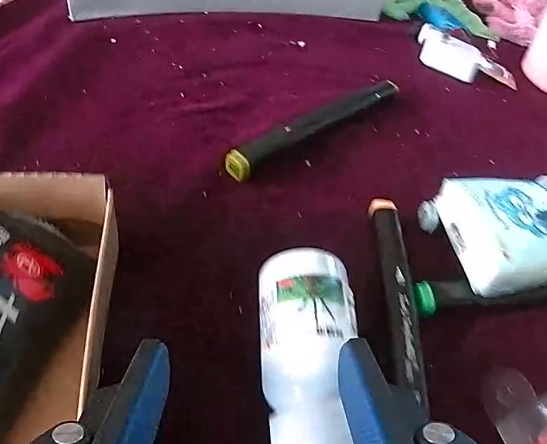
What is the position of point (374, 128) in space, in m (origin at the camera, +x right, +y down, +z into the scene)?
(0.063, -0.058, 0.261)

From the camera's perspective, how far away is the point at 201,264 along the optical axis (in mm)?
179

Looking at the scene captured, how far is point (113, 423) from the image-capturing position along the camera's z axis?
7.5 cm

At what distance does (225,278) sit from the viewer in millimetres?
177

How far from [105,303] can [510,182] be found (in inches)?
7.58

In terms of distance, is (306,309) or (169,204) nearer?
(306,309)

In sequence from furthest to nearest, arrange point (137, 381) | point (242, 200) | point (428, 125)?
point (428, 125) → point (242, 200) → point (137, 381)

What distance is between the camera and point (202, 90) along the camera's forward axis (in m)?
0.262

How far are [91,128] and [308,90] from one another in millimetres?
140

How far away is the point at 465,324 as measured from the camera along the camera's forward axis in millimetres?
177

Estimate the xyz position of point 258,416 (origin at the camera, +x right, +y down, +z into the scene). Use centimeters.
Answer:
(-0.5, 6.9, 14.1)

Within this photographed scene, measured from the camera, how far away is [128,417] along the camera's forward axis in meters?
0.078

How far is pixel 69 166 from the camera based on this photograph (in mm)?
205

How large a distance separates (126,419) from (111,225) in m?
0.084

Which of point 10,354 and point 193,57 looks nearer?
point 10,354

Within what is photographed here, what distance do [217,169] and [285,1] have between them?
213 millimetres

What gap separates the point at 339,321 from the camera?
0.135m
